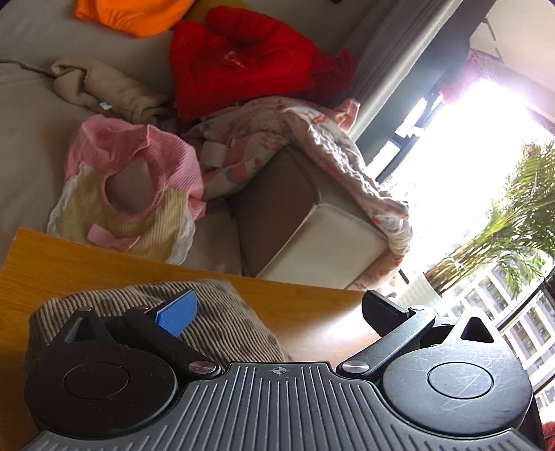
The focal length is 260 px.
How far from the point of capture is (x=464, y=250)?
59.34 inches

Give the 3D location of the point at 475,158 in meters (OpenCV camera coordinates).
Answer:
(1.870, -0.677, 1.871)

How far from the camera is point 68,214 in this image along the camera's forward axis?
0.903 feet

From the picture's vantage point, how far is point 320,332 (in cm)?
33.4

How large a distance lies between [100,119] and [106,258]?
0.918 feet

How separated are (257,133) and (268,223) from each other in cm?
19.0

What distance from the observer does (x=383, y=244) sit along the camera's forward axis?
1.558 ft

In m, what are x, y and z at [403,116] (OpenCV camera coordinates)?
(0.530, -0.477, 0.932)

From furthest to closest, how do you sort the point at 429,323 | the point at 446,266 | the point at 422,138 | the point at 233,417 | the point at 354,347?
the point at 422,138
the point at 446,266
the point at 354,347
the point at 429,323
the point at 233,417

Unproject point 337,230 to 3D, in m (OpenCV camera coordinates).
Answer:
(0.095, 0.001, 0.410)

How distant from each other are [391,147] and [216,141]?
2620 mm

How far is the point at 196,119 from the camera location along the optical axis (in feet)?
1.949

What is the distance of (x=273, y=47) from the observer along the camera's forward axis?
0.593 metres

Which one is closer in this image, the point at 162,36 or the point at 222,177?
the point at 222,177

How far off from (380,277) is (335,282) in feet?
0.325

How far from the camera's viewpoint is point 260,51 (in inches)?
23.07

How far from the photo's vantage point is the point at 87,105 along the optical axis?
0.442 meters

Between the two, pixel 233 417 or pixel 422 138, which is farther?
pixel 422 138

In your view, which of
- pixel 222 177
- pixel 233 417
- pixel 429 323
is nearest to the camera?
pixel 233 417

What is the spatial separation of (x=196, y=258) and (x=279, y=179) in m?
0.199

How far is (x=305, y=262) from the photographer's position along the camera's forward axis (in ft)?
1.441

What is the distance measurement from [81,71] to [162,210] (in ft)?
1.733

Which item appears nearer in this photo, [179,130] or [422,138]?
[179,130]
